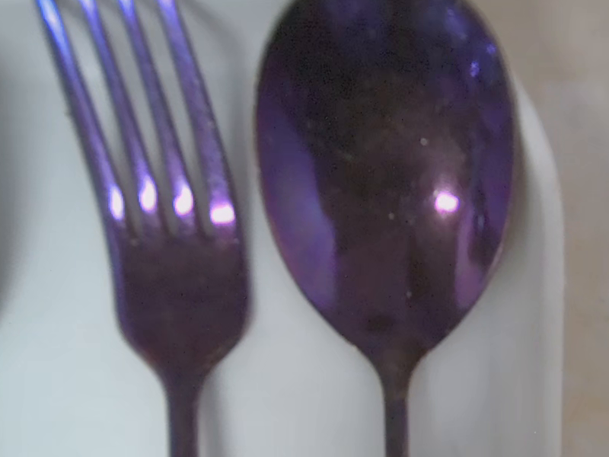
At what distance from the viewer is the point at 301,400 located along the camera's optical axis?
92 mm

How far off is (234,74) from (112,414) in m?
0.059

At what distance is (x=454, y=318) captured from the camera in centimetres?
7.8

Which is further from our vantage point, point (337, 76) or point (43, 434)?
point (43, 434)

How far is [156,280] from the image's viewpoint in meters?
0.092

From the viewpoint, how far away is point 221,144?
0.296 feet

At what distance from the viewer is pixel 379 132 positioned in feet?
0.256

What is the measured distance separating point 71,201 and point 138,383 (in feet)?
0.100

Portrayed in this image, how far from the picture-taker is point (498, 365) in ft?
0.279

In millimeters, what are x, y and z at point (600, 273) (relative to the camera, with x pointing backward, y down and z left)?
(-79, 7, -50)

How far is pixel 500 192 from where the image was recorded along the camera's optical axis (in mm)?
75

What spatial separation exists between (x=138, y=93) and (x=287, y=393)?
0.051 meters

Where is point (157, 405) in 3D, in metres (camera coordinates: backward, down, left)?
(-0.098, 0.030, 0.025)

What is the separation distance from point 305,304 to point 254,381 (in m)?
0.016

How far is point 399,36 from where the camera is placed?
7.7 centimetres

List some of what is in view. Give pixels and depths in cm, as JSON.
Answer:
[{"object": "fork", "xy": [176, 279], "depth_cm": 9.2}]
